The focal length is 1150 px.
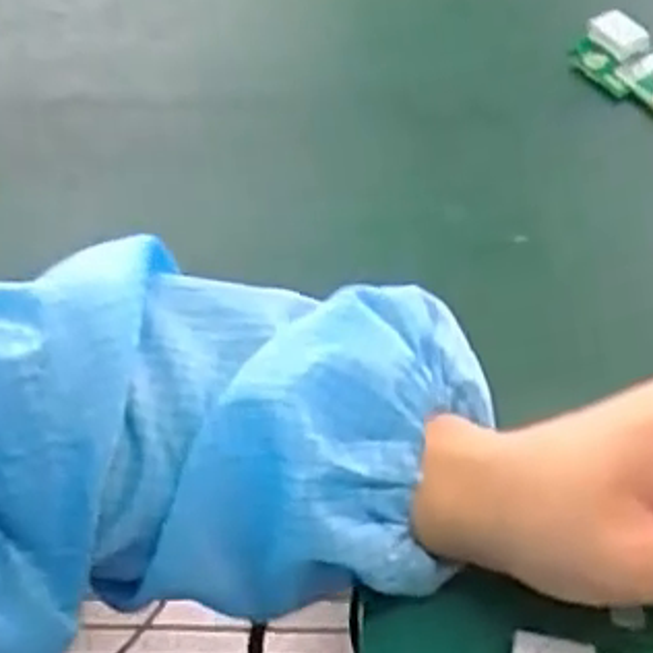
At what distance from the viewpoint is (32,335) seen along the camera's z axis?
0.355 meters

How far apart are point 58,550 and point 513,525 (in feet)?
0.465

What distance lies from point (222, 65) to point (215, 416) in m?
0.272

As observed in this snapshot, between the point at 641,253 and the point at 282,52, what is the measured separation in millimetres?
203

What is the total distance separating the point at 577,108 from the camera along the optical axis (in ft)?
1.806

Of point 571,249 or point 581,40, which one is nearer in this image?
point 571,249

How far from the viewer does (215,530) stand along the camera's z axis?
1.155ft

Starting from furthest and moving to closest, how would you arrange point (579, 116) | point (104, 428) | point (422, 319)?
point (579, 116) > point (422, 319) > point (104, 428)

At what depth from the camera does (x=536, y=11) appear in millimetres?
572

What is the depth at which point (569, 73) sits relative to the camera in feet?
1.846

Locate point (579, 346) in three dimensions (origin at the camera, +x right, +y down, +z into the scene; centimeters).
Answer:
(10.2, 0.8, 45.9)

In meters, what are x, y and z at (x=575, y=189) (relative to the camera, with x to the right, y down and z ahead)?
(0.110, -0.061, 0.508)

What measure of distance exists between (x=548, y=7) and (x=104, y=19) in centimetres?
23.5

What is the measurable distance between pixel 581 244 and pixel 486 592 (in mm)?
172

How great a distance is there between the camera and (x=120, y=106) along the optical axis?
566 mm

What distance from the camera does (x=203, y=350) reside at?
380 mm

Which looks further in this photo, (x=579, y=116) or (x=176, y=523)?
(x=579, y=116)

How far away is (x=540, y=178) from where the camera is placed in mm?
517

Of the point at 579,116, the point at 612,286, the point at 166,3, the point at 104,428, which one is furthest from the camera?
the point at 166,3

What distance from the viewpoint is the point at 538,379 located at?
46.1 cm

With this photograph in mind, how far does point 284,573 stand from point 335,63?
29.0 centimetres

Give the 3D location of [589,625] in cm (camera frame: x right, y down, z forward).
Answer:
(8.5, 9.6, 36.4)

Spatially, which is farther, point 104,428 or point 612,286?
point 612,286
